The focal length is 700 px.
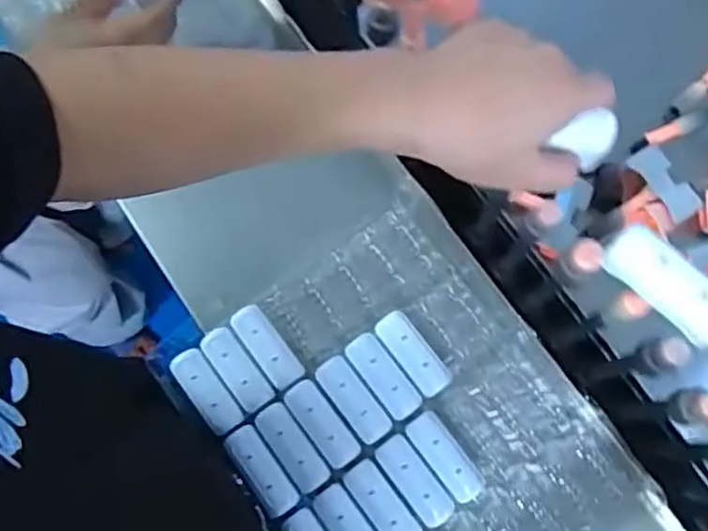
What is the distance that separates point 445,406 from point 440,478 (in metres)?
0.059

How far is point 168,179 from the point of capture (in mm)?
380

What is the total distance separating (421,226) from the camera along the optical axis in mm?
628

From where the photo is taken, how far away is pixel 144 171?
1.195 feet

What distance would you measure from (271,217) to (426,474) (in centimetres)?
27.3

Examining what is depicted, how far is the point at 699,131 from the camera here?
67.6 centimetres

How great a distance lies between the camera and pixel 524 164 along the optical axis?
38.4 centimetres

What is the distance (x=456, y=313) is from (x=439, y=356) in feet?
0.136

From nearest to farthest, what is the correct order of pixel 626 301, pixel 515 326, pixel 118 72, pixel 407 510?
pixel 118 72 → pixel 626 301 → pixel 407 510 → pixel 515 326

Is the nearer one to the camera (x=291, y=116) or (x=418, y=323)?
(x=291, y=116)

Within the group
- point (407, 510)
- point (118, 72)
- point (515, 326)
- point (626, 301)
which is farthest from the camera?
point (515, 326)

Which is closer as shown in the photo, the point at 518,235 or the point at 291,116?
the point at 291,116

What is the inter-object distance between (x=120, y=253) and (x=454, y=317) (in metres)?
0.941

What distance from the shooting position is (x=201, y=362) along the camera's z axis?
0.587 metres

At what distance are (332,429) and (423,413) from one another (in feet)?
0.249

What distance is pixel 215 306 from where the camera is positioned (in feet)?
2.132

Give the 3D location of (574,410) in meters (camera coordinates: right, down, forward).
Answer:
(0.192, 0.126, 0.605)

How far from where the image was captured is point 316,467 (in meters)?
0.568

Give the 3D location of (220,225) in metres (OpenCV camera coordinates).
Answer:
(-0.128, -0.038, 0.666)

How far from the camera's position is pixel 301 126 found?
0.356 m

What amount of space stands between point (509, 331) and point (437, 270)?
0.283 feet

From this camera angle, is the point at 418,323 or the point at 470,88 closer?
the point at 470,88

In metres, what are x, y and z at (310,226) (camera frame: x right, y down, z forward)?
(-0.041, -0.037, 0.657)
